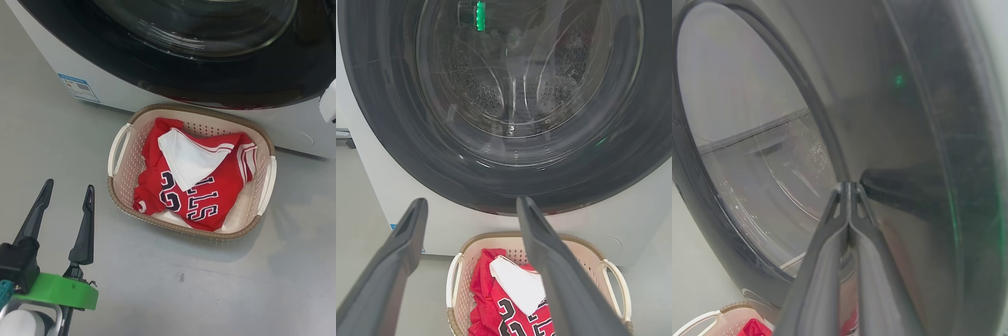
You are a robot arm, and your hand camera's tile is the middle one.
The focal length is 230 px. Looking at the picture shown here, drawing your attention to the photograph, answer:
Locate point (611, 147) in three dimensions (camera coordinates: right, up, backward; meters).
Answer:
(0.153, 0.029, -0.352)

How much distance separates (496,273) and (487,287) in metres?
0.037

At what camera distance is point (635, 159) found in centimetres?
34.4

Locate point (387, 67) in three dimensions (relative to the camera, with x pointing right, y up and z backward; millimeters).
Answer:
(-161, 141, -294)

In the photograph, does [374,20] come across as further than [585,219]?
No

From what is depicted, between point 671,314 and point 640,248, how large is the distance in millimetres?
150

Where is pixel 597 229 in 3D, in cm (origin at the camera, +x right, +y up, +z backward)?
(18.4, -12.3, -48.8)

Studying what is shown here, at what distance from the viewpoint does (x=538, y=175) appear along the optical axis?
0.386 metres

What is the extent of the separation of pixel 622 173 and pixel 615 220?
0.151 meters

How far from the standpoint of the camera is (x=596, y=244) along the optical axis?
0.519m

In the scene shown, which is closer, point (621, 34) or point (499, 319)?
point (621, 34)

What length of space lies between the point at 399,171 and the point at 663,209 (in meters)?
0.489

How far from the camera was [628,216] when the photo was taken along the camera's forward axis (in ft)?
1.518

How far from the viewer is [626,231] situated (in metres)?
0.490

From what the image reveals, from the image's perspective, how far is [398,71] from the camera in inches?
12.04

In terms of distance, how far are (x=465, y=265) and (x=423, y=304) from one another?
6.03 inches

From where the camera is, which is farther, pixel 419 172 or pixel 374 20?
pixel 419 172

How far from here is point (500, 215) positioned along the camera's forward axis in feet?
1.555

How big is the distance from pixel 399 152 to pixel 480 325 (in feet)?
1.144

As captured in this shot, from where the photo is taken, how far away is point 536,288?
1.427ft

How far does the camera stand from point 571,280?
0.067 m
